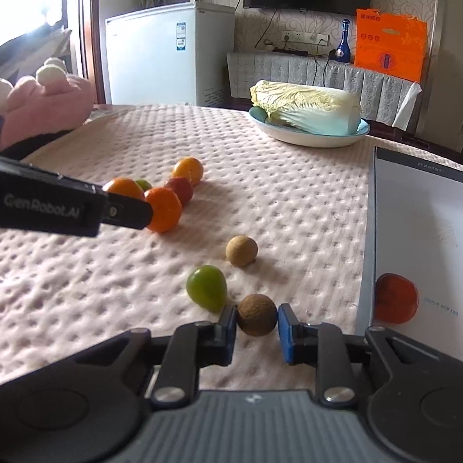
farther target (the pear-shaped green fruit at pixel column 208, row 288, the small brown round fruit at pixel column 256, row 314) = the pear-shaped green fruit
required jaw opening for the pear-shaped green fruit at pixel column 208, row 288 = 2.9 cm
the red fruit at pixel column 396, row 297 distance from viewpoint = 16.4 cm
